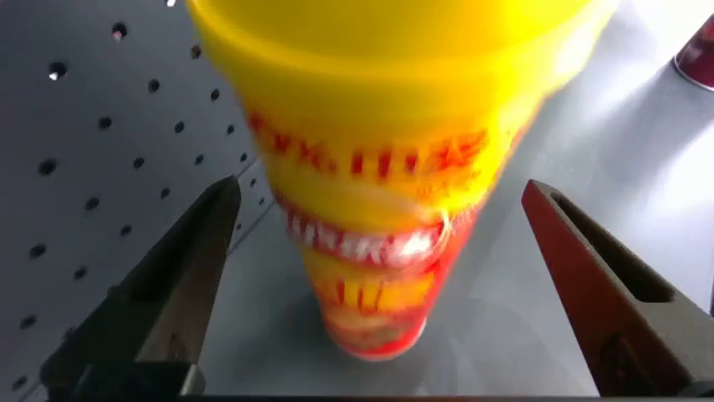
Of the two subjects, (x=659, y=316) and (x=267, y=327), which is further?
(x=267, y=327)

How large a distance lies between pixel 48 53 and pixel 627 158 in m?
0.369

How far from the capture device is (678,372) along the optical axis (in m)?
0.063

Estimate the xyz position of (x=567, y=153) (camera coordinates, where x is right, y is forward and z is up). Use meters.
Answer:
(0.171, 0.294, 0.046)

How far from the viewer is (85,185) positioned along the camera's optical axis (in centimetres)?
16.4

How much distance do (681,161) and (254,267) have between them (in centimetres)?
33.9

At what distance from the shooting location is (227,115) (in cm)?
21.3

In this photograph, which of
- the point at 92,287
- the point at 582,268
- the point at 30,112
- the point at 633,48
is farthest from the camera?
the point at 633,48

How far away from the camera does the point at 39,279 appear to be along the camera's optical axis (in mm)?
164

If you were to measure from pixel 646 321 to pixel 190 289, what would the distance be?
3.88 inches

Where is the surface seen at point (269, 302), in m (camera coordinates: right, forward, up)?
(-0.058, 0.239, -0.062)

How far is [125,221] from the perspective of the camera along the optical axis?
7.36 inches

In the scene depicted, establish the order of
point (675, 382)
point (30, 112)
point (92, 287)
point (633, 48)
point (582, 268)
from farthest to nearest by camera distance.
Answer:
point (633, 48) → point (92, 287) → point (30, 112) → point (582, 268) → point (675, 382)

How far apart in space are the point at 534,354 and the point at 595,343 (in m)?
0.145

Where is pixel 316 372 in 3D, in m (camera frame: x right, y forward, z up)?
(-0.025, 0.214, -0.097)

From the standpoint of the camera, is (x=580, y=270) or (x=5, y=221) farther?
(x=5, y=221)

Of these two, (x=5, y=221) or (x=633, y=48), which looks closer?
(x=5, y=221)

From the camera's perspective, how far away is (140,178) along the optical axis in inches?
7.28

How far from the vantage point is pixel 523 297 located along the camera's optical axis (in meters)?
0.232

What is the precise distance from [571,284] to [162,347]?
10.0 cm

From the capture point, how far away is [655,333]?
2.67 inches

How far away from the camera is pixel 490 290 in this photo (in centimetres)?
23.5
